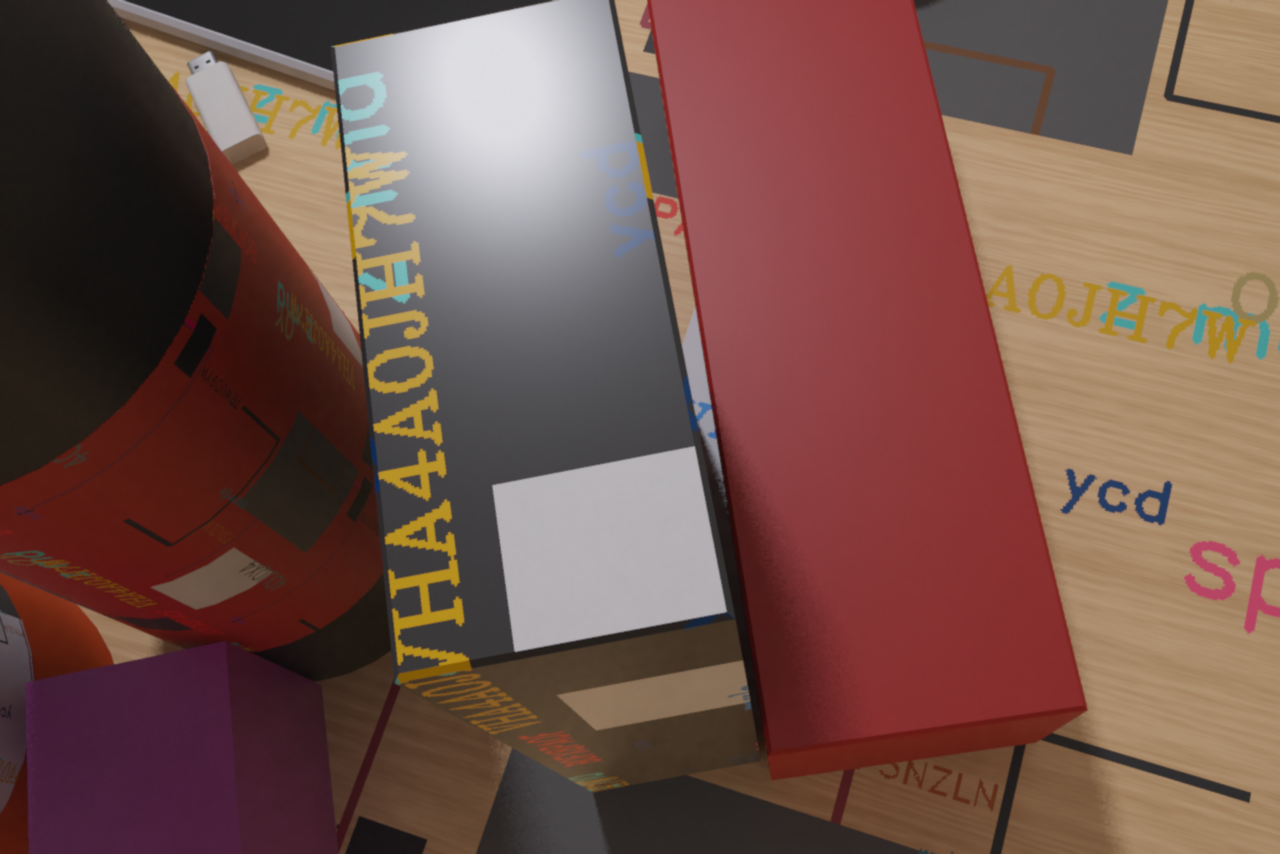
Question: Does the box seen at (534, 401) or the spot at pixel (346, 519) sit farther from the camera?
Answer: the spot at pixel (346, 519)

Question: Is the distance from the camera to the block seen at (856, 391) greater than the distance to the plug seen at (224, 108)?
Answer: no

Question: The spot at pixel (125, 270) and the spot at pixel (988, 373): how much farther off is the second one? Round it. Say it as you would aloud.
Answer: four inches

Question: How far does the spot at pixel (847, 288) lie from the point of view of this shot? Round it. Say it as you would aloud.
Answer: eleven inches

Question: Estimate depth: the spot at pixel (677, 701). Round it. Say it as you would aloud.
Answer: eight inches

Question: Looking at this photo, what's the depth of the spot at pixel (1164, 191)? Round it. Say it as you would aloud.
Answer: thirteen inches

